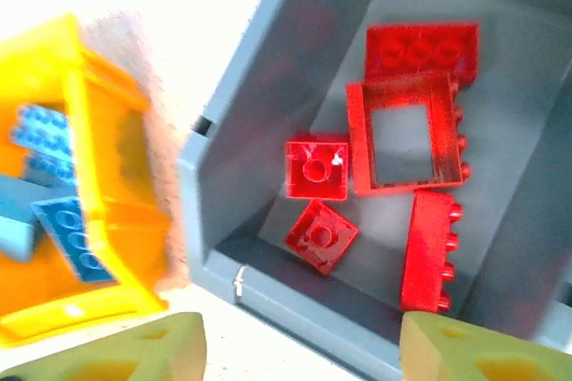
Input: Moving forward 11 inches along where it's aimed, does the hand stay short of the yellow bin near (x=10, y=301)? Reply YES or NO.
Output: NO.
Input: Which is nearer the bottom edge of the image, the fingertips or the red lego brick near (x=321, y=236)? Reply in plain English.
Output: The fingertips are closer to the bottom edge than the red lego brick near (x=321, y=236).
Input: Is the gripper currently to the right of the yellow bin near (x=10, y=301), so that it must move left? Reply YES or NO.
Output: YES.
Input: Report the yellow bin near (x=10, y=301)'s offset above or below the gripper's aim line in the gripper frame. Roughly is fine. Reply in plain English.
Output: It's 5 inches down.
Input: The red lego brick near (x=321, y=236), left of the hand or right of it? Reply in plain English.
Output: That's right.
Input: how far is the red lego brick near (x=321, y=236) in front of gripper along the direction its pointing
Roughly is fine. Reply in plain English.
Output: Looks like 5 inches.
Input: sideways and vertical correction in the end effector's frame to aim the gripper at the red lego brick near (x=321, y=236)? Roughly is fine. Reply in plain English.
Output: Move 1 inch right and 3 inches down.
